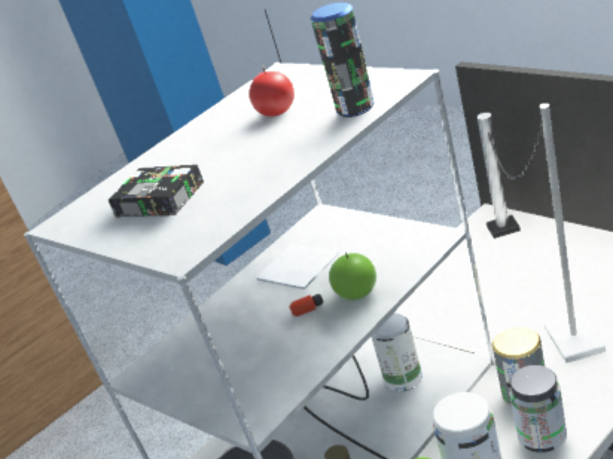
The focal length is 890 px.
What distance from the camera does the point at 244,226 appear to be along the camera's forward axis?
3.232ft

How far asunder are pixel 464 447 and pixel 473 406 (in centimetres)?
5.9

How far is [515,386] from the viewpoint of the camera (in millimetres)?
1240

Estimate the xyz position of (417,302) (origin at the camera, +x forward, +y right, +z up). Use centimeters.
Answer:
(167.0, 21.0, -13.8)

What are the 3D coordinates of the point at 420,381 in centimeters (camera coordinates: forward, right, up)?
(145.5, 18.9, -25.2)

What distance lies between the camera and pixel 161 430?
2549 millimetres

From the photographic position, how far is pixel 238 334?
1.265 meters

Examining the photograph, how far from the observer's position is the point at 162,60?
2.883m

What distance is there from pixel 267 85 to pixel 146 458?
581 millimetres

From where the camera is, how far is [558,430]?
1253 mm

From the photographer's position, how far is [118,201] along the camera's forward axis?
3.518ft

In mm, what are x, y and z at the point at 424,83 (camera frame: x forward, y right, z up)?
(1196, 158, 193)

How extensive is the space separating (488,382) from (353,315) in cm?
33.5

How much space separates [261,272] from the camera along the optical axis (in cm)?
139.2

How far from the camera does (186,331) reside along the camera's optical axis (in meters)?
1.307
